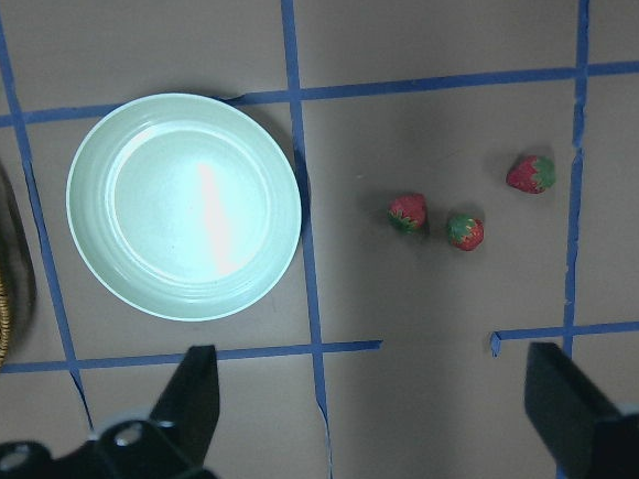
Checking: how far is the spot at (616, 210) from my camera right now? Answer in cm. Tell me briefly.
Close to 45.1 centimetres.
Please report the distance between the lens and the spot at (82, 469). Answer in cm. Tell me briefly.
The depth is 9.8 centimetres.
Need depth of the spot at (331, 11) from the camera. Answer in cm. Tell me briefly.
Roughly 41.6 centimetres.
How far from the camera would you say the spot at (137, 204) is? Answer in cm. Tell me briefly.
The camera is 45.7 centimetres from the spot at (137, 204).
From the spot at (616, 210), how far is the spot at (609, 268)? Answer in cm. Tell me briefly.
It comes to 5.4 centimetres.
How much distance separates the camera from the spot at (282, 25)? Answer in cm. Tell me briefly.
Maybe 42.0 centimetres.
